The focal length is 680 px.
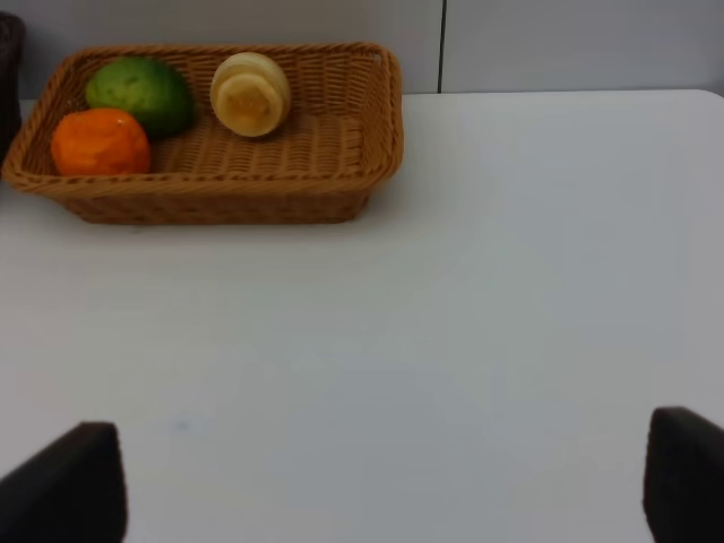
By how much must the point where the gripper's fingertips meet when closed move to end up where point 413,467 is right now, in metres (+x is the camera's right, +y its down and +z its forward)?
(0.027, 0.083, 0.287)

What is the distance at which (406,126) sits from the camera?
645 millimetres

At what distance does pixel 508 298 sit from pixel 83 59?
438 mm

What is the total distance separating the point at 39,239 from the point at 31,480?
1.668ft

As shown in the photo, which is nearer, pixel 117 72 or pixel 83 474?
pixel 83 474

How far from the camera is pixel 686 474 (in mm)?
105

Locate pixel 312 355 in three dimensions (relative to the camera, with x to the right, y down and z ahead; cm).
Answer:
(-3.2, 5.4, 46.5)

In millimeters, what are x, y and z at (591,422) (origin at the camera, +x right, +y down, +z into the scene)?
(143, 90, 424)

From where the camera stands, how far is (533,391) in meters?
0.440

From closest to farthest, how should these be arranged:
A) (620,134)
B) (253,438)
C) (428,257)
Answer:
(253,438) → (428,257) → (620,134)

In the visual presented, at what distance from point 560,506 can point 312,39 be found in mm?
464

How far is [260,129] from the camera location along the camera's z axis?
598 millimetres

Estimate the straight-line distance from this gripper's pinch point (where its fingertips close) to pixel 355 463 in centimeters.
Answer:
30.2

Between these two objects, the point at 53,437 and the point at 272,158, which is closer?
the point at 53,437

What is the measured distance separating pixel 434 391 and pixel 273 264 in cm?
16.6

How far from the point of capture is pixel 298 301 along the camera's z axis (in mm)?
499

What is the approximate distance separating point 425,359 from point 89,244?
0.285 meters

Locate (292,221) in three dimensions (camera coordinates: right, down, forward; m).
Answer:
(-0.055, -0.044, 0.549)

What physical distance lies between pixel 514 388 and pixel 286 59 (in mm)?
368

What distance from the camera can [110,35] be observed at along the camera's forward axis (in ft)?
2.116

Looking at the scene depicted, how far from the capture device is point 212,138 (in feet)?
2.053

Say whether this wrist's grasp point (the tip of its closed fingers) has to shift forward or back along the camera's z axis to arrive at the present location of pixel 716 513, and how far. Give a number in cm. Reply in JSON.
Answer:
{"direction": "back", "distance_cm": 2.3}

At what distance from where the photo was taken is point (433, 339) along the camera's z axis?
0.471 metres

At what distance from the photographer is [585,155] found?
60.6cm

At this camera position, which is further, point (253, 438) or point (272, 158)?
point (272, 158)

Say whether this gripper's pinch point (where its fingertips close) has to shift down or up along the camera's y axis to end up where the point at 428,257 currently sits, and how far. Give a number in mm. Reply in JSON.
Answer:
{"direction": "up", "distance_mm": 45}

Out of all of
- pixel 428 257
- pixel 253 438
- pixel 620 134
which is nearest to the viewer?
pixel 253 438
